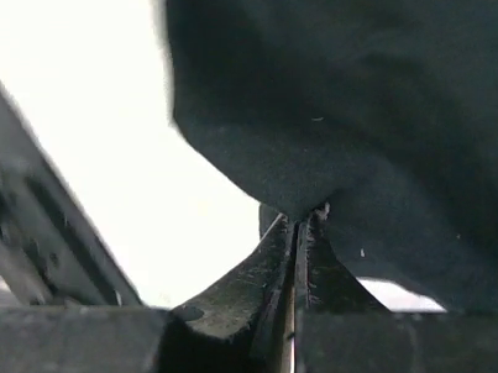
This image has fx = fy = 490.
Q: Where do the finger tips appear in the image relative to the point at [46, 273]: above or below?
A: above
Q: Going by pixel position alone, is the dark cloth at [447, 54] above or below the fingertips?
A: above
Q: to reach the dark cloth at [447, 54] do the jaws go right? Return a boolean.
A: true
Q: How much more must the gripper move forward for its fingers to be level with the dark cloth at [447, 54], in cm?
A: 5.6
